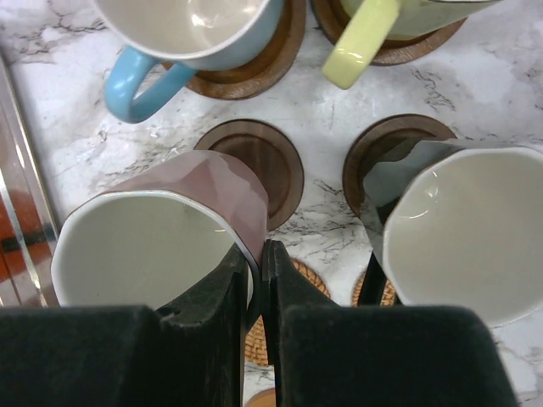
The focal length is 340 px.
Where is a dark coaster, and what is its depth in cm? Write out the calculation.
Position in the image: (264, 162)
Opposite edges: (222, 123), (298, 205)
Apparent size = sqrt((298 - 222)**2 + (205 - 123)**2) = 112 px
True size ~ 8.3 cm
Distance from the camera = focal length * true size / apparent size = 340 * 8.3 / 112 = 25.2 cm
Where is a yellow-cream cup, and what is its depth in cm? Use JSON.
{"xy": [361, 38], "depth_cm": 13.2}
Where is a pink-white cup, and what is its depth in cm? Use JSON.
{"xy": [153, 242], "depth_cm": 17.8}
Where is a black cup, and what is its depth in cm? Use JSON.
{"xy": [458, 230], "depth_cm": 20.5}
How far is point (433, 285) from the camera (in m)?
0.170
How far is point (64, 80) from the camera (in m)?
0.250
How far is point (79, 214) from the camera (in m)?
0.120
